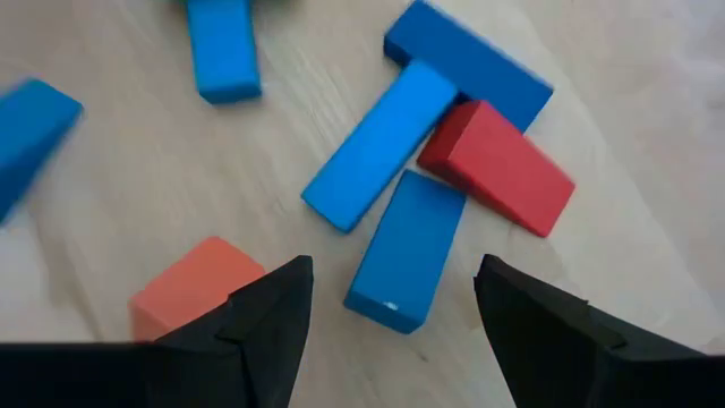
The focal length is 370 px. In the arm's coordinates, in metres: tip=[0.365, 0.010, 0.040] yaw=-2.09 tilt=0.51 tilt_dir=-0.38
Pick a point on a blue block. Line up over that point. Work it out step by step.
Blue block: pixel (406, 249)
Spot straight below the gripper: (397, 267)
Gap right in the picture ≈ 0.003 m
Gap up in the picture ≈ 0.006 m
Picture right, in the arm's axes = (cos(yaw), sin(yaw)) = (cos(-2.09), sin(-2.09)) = (-0.496, -0.868)
Picture up, in the arm's axes = (-sin(yaw), cos(yaw)) = (0.868, -0.496)
Move = gap right · picture right + gap up · picture up = 0.003 · (-0.496, -0.868) + 0.006 · (0.868, -0.496) = (0.004, -0.006) m
New position = tip + move = (0.365, 0.010) + (0.004, -0.006) = (0.369, 0.004) m
Distance to move = √(0.004² + (-0.006)²) = 0.007 m
Lined up to begin with (within 0.02 m)? 0.007 < 0.02, so yes
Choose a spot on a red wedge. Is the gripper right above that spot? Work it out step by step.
Red wedge: pixel (497, 167)
Spot straight below the gripper: (397, 267)
Gap right in the picture ≈ 0.040 m
Gap up in the picture ≈ 0.039 m
Picture right, in the arm's axes = (cos(yaw), sin(yaw)) = (cos(-2.09), sin(-2.09)) = (-0.496, -0.868)
Picture up, in the arm's axes = (-sin(yaw), cos(yaw)) = (0.868, -0.496)
Move = gap right · picture right + gap up · picture up = 0.040 · (-0.496, -0.868) + 0.039 · (0.868, -0.496) = (0.014, -0.054) m
New position = tip + move = (0.365, 0.010) + (0.014, -0.054) = (0.379, -0.044) m
Distance to move = √(0.014² + (-0.054)²) = 0.056 m
Lined up (within 0.02 m)? 0.056 ≥ 0.02, so no
